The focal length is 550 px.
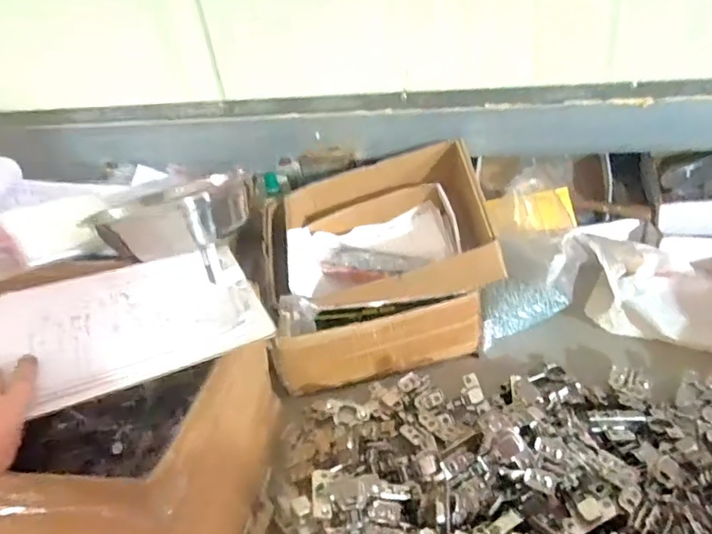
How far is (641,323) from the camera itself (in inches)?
32.56

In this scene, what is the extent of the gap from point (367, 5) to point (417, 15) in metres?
0.075

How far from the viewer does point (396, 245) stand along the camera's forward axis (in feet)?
2.787

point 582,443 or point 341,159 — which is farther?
point 341,159

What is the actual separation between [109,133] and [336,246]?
1.460 ft

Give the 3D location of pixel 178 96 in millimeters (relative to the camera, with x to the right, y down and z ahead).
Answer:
(-294, -284, 932)

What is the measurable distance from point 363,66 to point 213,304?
1.465 ft

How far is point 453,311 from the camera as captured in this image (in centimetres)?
80.4

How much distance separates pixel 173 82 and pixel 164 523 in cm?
70.9

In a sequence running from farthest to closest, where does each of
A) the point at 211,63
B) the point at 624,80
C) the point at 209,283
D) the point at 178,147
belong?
1. the point at 178,147
2. the point at 211,63
3. the point at 624,80
4. the point at 209,283

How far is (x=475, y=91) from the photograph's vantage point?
81.5 cm

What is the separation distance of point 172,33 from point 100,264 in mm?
394

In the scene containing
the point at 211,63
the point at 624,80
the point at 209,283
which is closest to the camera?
the point at 209,283

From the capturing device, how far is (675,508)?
0.560 m

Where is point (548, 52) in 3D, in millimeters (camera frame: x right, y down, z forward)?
(273, -304, 766)

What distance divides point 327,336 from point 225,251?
0.594 feet

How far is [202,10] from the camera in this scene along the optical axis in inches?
32.70

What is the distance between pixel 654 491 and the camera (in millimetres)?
590

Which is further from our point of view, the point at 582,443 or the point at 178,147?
the point at 178,147

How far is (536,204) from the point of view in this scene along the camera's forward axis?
0.923 meters

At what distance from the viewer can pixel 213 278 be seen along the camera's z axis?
2.208 ft

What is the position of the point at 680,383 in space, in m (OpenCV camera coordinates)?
(0.449, 0.162, 0.740)

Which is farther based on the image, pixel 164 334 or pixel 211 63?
pixel 211 63
